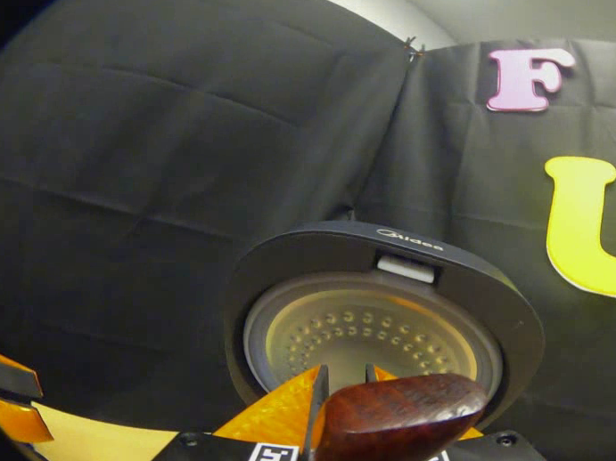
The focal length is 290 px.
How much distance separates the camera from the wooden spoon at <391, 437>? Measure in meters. 0.041
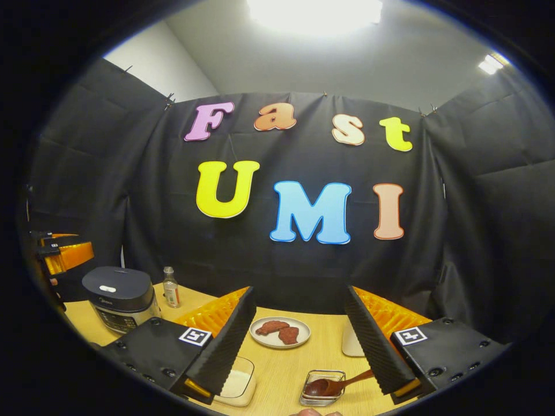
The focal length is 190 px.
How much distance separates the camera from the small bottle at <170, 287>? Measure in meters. 0.569
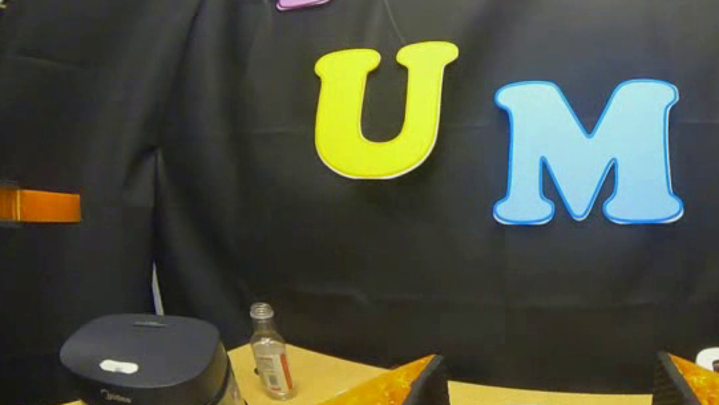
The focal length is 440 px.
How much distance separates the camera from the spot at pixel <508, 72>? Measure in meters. 0.739
